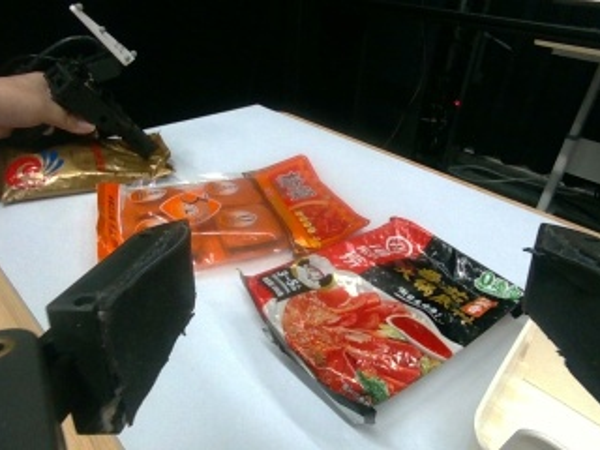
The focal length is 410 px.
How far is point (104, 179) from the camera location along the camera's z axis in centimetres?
48.9

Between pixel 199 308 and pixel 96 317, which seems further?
pixel 199 308

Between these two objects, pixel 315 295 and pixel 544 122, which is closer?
pixel 315 295

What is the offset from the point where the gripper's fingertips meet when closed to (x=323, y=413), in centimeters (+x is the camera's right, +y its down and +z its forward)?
(0.2, 11.6, 15.2)

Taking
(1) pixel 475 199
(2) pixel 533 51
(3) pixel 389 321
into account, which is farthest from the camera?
(2) pixel 533 51

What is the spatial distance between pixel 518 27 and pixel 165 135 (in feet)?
3.14

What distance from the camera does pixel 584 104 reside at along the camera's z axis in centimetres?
144.7

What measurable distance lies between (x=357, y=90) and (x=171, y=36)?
744mm

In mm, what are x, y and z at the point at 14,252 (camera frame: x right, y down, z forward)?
(-264, 25, 386)

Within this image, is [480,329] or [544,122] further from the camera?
[544,122]

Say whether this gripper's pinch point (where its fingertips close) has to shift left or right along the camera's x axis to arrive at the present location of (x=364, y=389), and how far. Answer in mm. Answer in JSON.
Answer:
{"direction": "right", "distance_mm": 25}

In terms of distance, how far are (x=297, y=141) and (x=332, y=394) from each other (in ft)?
1.54

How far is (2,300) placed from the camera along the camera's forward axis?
349mm

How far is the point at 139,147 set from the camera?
1.690ft

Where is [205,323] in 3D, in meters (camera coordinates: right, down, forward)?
(-0.074, 0.078, 0.325)

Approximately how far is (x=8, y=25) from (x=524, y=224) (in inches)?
46.76

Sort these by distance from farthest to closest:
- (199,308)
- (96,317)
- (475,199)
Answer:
(475,199) → (199,308) → (96,317)

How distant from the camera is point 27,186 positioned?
0.46 metres

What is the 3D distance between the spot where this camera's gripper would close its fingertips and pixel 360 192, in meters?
0.42

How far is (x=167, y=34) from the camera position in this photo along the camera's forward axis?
128.1 cm

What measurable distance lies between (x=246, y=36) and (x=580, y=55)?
1.08 meters

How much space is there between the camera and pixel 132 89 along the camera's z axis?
1.26 meters

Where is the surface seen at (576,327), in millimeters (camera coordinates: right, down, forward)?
(53, 20, 75)

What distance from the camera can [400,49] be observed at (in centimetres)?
152.8

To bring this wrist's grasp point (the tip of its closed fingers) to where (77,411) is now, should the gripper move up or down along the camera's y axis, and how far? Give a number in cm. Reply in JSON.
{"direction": "down", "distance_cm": 2.4}

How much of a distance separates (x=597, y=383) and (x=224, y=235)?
0.34 meters

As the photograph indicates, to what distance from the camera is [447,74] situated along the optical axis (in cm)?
205.2
